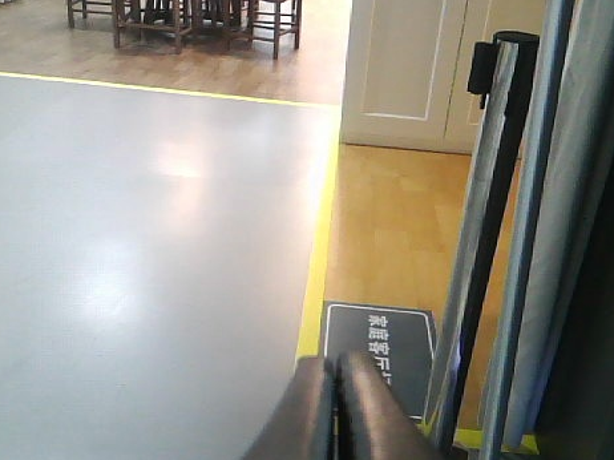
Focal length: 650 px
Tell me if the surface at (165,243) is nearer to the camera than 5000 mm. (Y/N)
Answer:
Y
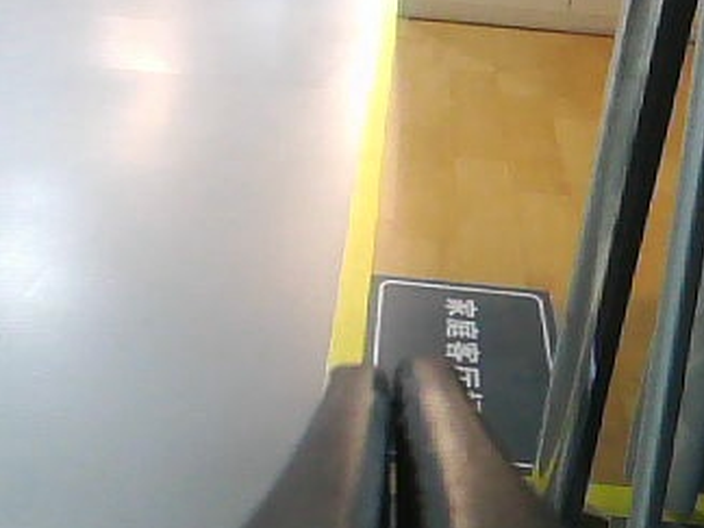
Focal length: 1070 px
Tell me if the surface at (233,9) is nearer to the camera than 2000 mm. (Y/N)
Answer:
N
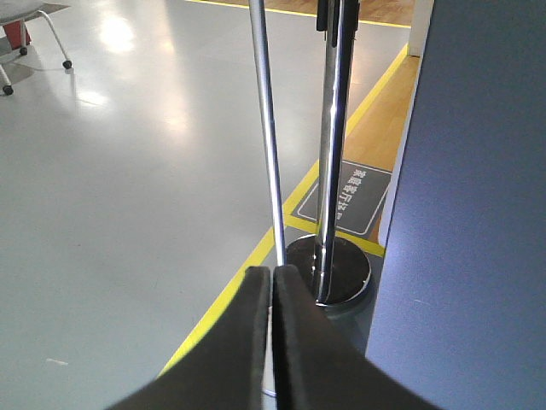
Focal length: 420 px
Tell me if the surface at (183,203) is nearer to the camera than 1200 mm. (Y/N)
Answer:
N
